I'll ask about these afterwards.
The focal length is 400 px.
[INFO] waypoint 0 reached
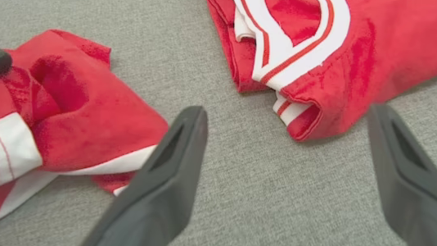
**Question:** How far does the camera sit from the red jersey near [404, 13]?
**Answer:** Approximately 22.3 cm.

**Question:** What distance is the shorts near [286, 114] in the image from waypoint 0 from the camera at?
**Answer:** Approximately 21.1 cm.

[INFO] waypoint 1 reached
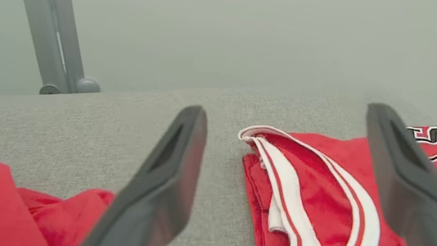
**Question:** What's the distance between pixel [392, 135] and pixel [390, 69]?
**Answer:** Approximately 76.9 cm.

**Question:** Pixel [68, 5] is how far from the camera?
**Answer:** Approximately 70.8 cm.

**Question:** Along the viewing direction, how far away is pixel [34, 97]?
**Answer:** Approximately 47.8 cm.

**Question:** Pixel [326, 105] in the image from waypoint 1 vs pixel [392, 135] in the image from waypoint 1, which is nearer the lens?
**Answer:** Pixel [392, 135] in the image from waypoint 1.

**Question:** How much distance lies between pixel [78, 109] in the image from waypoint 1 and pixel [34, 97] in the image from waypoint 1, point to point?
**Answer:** Approximately 7.3 cm.

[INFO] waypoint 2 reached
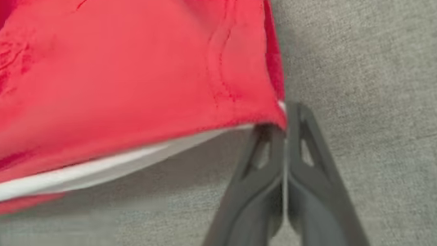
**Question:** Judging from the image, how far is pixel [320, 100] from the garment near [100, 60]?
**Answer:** Approximately 14.2 cm.

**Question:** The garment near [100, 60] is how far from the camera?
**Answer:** Approximately 24.8 cm.

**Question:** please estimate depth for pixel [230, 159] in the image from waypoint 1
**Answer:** Approximately 35.5 cm.

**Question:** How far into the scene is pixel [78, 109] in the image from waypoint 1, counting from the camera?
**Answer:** Approximately 44.1 cm.

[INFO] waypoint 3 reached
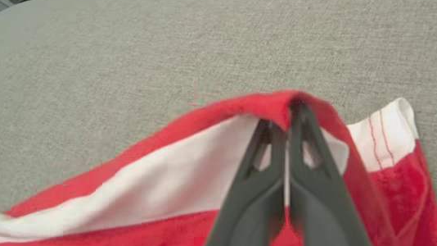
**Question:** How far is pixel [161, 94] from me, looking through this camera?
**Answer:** Approximately 25.9 cm.

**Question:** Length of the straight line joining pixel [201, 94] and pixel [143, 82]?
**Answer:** Approximately 5.5 cm.

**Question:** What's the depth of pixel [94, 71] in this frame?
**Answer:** Approximately 31.9 cm.

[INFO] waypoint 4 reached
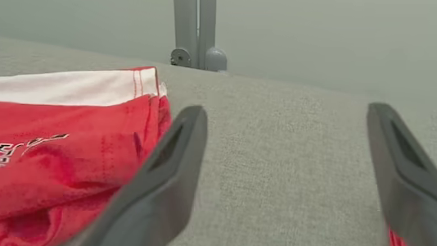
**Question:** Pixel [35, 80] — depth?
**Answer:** Approximately 33.5 cm.

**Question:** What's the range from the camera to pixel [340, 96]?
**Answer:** Approximately 39.7 cm.

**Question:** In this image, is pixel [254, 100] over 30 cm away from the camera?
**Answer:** Yes.

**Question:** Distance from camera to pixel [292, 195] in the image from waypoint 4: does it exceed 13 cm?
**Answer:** Yes.

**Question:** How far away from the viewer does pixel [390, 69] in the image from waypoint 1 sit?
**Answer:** Approximately 78.4 cm.

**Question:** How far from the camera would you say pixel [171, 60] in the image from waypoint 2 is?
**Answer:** Approximately 20.2 cm.

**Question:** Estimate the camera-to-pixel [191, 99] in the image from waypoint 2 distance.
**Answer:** Approximately 18.5 cm.

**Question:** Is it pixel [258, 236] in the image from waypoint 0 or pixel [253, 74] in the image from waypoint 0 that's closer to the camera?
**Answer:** Pixel [258, 236] in the image from waypoint 0.

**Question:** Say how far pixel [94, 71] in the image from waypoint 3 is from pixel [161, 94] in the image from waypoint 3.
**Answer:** Approximately 8.6 cm.

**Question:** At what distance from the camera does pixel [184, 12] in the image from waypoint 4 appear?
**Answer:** Approximately 69.6 cm.

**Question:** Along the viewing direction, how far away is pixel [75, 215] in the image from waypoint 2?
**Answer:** Approximately 28.2 cm.

